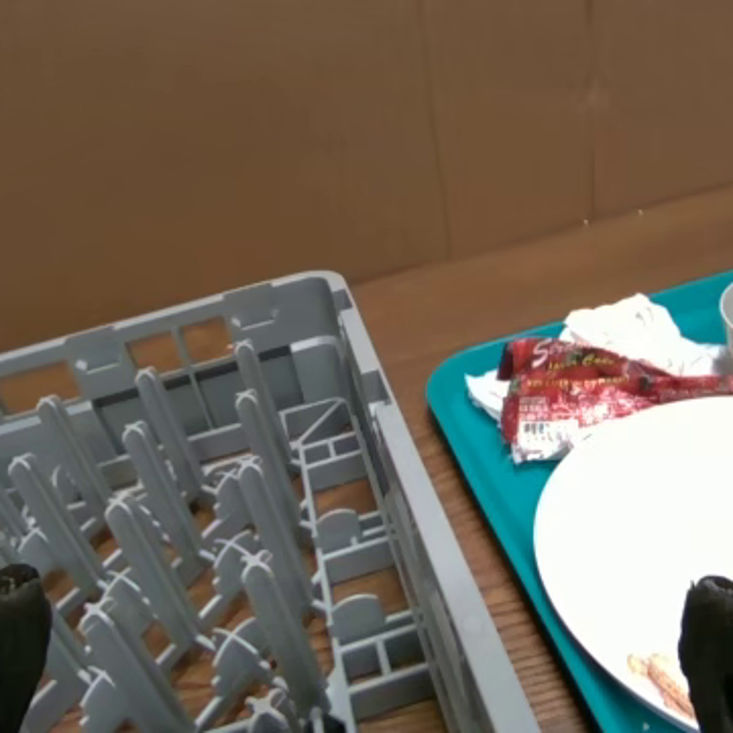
Moving forward 0.08 metres, would the gripper's fingertips stop short of the dish rack seen at (229, 550)? Answer: Yes.
Is the gripper currently left of the white napkin seen at (626, 326)? Answer: Yes.
Keeping the dish rack seen at (229, 550) where it is, which way must the white napkin seen at (626, 326) be moved to reach it, right or left? Answer: left
In the image, is the white napkin seen at (626, 326) up or down from the dish rack seen at (229, 550)? Answer: up
